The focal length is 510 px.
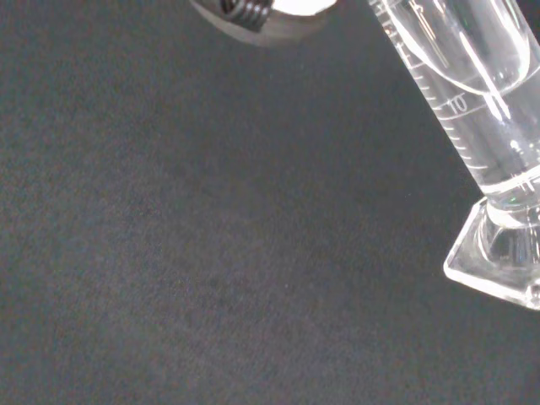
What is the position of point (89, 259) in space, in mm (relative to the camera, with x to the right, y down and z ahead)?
(-93, 29, 264)

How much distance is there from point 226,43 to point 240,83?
0.070 ft

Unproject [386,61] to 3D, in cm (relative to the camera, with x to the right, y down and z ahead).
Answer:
(5.5, -6.9, 25.0)

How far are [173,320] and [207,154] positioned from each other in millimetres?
85

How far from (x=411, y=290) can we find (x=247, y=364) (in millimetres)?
88

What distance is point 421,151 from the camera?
248 millimetres

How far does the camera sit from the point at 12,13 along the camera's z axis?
268mm

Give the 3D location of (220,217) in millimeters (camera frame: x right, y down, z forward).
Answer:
(-26, 7, 258)

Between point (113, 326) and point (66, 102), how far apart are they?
0.117 m

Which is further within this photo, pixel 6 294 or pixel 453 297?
pixel 6 294

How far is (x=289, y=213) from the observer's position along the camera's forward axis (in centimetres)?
25.5

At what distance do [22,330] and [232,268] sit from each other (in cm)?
11.4

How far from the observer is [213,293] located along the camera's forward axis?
25.8 cm

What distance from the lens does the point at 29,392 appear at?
26.8 centimetres

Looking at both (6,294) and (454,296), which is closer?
(454,296)

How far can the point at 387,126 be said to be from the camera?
0.250 meters

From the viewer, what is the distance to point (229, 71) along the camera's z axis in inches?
10.13

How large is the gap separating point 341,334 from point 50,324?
14.8cm

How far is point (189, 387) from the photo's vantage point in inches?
10.23

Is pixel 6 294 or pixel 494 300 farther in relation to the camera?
pixel 6 294

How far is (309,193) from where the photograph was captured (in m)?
0.254
